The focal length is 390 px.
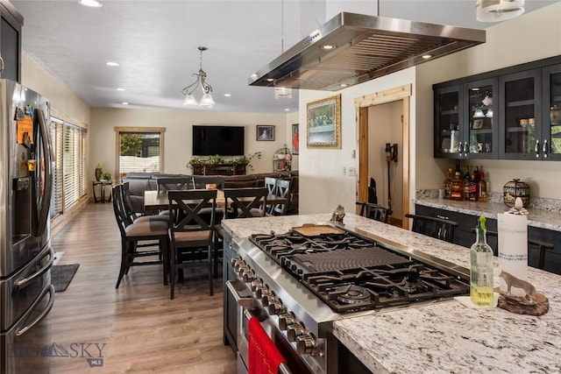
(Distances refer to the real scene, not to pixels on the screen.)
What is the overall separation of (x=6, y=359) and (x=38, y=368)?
0.35 metres

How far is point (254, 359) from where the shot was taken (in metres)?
1.49

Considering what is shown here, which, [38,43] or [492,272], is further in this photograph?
[38,43]

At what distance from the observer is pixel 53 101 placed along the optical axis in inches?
247

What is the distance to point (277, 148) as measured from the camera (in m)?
12.1

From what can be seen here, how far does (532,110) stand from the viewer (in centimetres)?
310

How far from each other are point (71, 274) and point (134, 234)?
0.98m

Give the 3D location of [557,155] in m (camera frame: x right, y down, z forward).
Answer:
(2.04, -0.23, 2.90)

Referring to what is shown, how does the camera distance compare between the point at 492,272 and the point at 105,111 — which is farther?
the point at 105,111

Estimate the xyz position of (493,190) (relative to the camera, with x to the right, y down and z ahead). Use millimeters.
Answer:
(2071, 34, 3830)

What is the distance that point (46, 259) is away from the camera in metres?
2.25

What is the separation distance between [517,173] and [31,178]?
12.4 ft

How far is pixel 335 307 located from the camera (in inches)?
43.6

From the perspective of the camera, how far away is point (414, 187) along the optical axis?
3982 mm

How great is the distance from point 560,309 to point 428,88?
3.23 meters

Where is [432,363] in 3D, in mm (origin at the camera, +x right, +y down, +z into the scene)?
(319, 372, 825)

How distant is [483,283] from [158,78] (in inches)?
247

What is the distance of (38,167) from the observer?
212 centimetres

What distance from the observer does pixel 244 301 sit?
66.7 inches

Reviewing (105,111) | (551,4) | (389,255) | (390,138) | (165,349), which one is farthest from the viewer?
(105,111)

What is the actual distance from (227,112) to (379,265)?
10.5m

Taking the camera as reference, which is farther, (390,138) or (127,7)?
(390,138)

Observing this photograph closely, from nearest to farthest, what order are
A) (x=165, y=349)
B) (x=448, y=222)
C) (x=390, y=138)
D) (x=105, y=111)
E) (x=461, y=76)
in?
(x=448, y=222) < (x=165, y=349) < (x=461, y=76) < (x=390, y=138) < (x=105, y=111)
